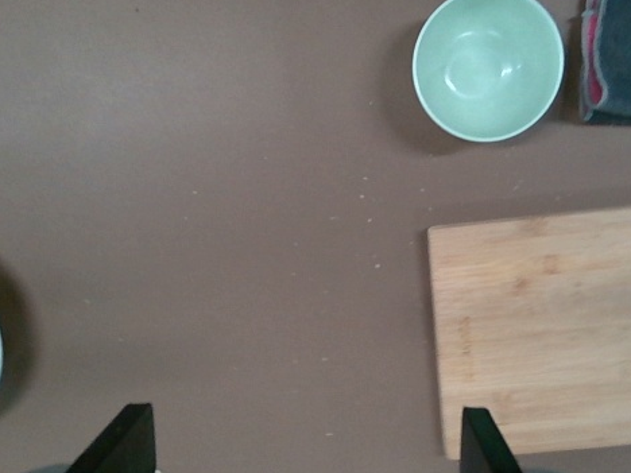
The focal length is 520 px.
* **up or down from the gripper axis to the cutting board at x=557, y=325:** down
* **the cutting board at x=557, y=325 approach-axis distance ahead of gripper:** 0.32 metres
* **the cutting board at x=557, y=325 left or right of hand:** right
